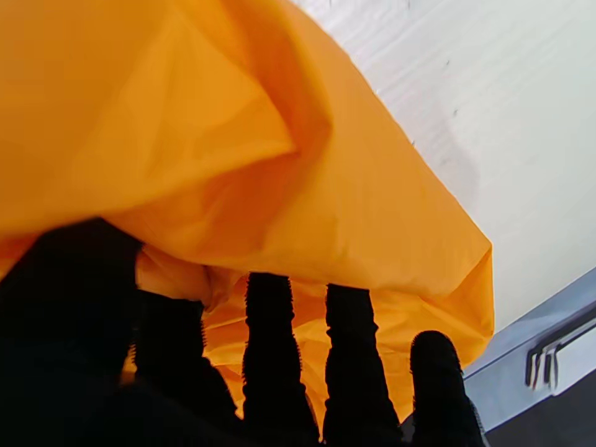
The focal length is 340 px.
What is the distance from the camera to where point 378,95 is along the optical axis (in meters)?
0.145

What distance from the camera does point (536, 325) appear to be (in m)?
0.377

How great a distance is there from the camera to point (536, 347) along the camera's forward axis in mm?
375

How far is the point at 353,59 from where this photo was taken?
0.131 m

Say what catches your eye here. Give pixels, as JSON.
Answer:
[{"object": "orange cover", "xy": [173, 124]}]

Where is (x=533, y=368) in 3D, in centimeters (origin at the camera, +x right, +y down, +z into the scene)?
(26.9, 16.5, 37.1)

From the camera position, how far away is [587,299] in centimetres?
36.2

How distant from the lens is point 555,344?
0.368 metres

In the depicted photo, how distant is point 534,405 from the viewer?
0.359m

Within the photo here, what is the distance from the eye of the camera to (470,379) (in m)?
0.402
